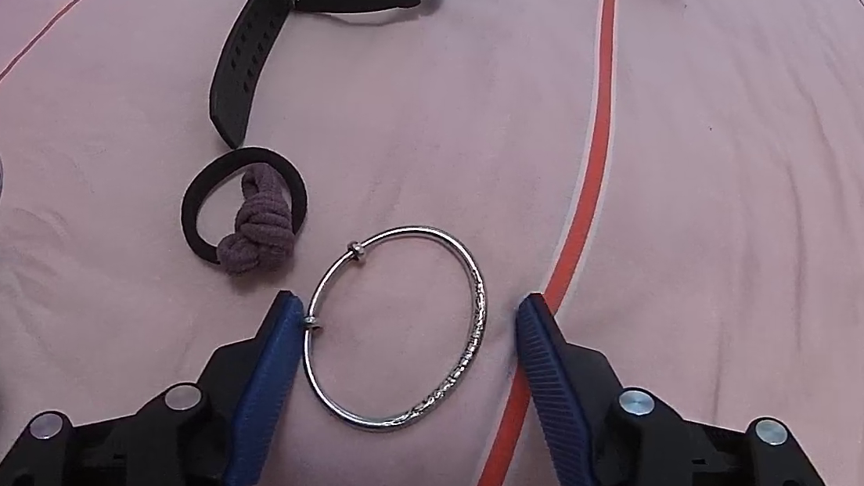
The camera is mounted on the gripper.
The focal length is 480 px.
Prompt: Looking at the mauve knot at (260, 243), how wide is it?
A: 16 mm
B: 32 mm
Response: A

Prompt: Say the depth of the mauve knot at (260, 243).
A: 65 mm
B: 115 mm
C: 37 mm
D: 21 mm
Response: B

